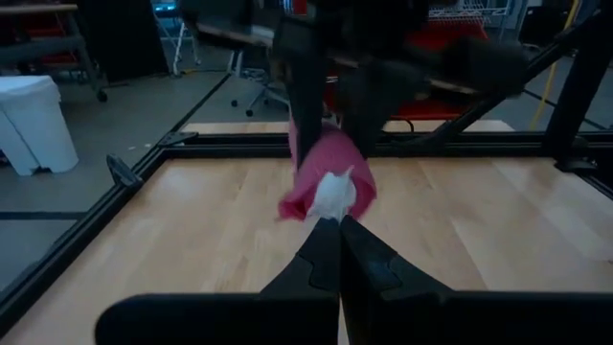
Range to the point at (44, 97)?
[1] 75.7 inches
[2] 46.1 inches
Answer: [1]
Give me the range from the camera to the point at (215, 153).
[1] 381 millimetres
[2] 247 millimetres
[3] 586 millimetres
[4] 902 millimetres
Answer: [3]
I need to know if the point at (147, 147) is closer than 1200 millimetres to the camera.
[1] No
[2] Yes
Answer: [1]
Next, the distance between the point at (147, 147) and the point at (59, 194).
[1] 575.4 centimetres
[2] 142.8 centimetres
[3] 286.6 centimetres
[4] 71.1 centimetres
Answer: [4]
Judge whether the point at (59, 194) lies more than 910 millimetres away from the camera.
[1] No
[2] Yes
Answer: [2]
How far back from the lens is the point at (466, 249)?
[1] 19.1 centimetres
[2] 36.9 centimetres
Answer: [2]
